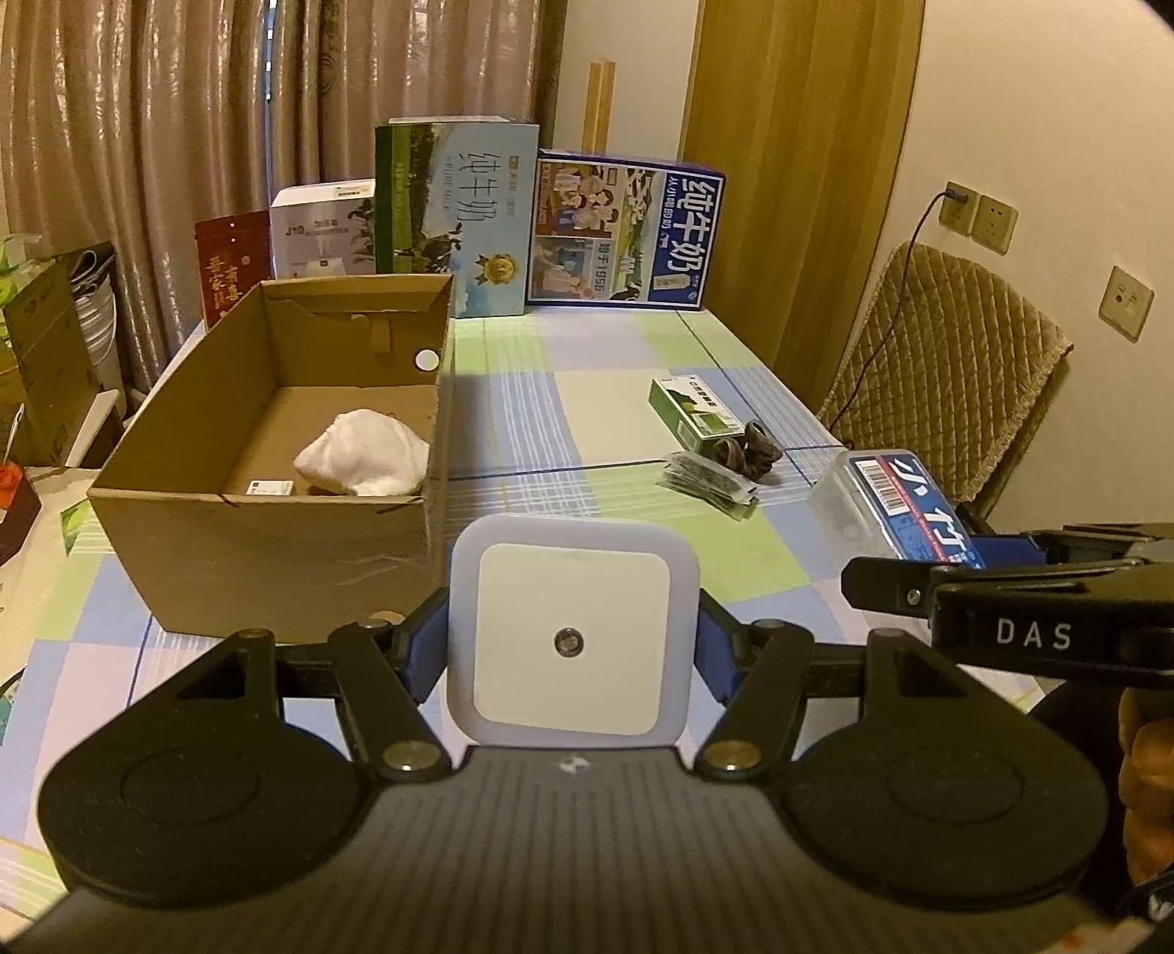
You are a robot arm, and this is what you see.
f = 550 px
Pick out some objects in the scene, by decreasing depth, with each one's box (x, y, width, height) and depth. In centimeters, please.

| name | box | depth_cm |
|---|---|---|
| beige quilted chair | [818, 244, 254, 269] | 77.0 |
| white cardboard box | [270, 179, 105, 99] | 58.7 |
| green white small box | [649, 375, 95, 81] | 54.8 |
| white cloth | [294, 409, 135, 87] | 41.6 |
| green white small box | [246, 480, 48, 16] | 38.8 |
| open cardboard box | [90, 275, 362, 367] | 23.6 |
| clear plastic container | [809, 449, 120, 192] | 18.8 |

